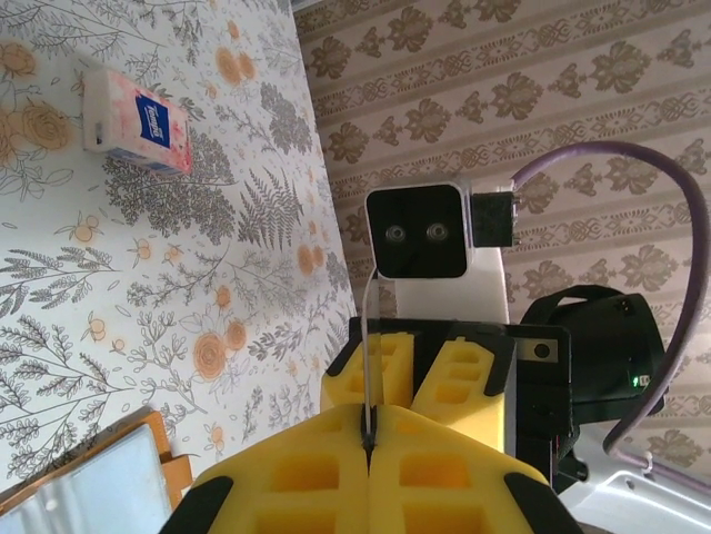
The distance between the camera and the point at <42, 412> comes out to 237 mm.
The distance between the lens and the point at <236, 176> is 445 mm.
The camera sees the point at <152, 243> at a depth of 329 mm.
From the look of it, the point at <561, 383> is 175 mm from the camera.
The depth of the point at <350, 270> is 759 mm.
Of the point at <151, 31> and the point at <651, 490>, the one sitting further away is the point at <151, 31>.
